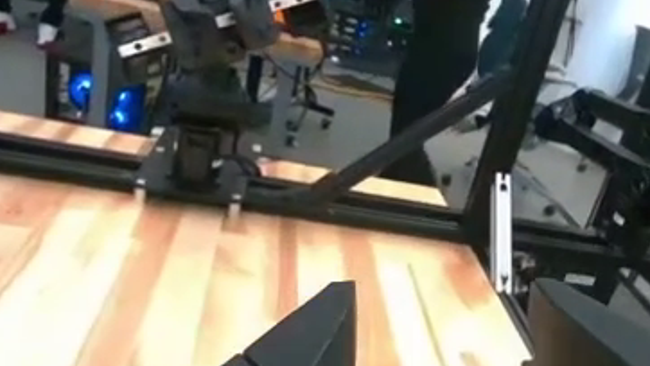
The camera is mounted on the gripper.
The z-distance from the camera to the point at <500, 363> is 21 inches.
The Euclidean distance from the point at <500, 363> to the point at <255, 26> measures 15 inches.
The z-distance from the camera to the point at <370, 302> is 24 inches.
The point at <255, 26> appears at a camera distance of 20 inches.
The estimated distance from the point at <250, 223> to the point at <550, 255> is 16 inches.
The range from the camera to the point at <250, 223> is 28 inches.
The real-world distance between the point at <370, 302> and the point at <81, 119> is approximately 90 inches.
